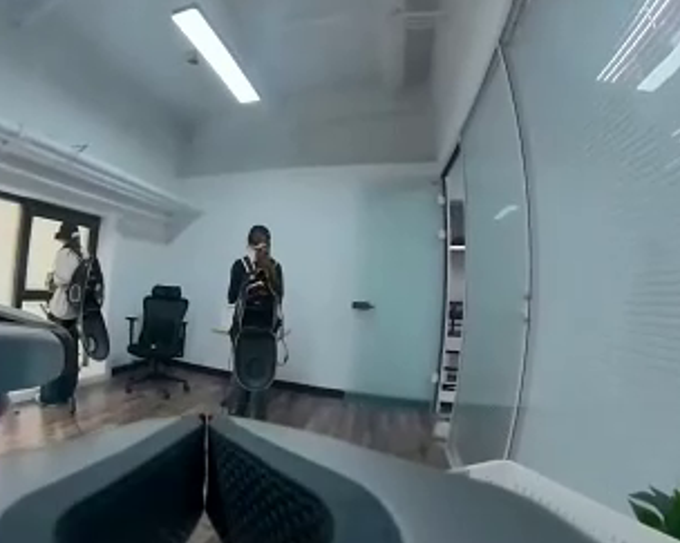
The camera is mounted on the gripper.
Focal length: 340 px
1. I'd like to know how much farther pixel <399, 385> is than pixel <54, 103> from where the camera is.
Along the optical axis, pixel <399, 385> is offset behind pixel <54, 103> by 1.68 metres.
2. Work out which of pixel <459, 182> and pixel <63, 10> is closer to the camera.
Between pixel <459, 182> and pixel <63, 10>, the lens is nearest to pixel <63, 10>.
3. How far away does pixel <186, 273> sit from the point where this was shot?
The depth of pixel <186, 273> is 3.86 metres.
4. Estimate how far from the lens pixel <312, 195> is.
From where the picture was taken, pixel <312, 195> is about 3.82 metres away.
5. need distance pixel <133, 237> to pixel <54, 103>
A string stretched from pixel <133, 237> to pixel <54, 103> would measure 1.76 metres.
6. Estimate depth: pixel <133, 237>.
Relative to the camera, pixel <133, 237> sits at a depth of 3.34 metres.
